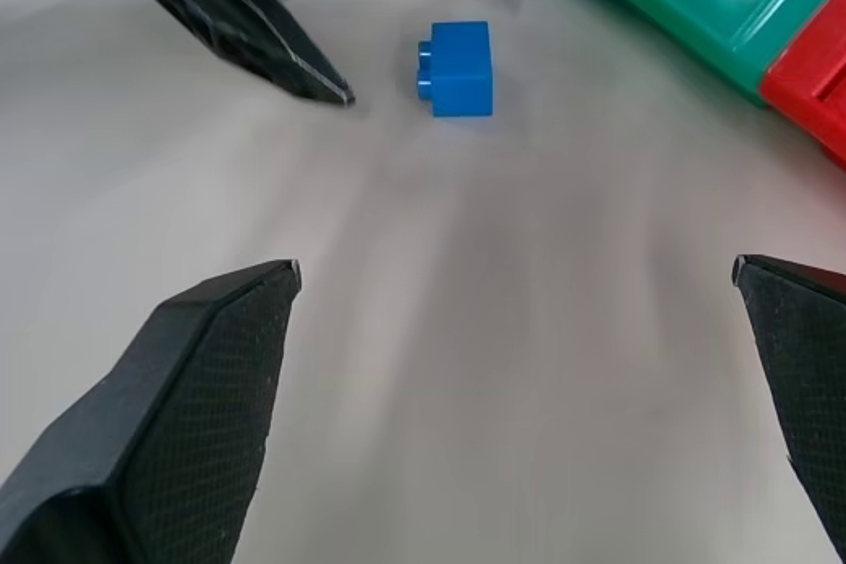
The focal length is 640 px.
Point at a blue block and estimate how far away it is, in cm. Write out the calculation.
Location: (454, 78)
Endpoints: (455, 23), (455, 115)
Span in the image = 115 - 23 = 92 px
Actual span ≈ 3.2 cm
Distance from the camera = focal length × actual span / span in the image = 640 × 3.2 / 92 = 22.3 cm
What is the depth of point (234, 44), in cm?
20.7
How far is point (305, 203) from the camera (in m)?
0.193
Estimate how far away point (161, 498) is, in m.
0.061
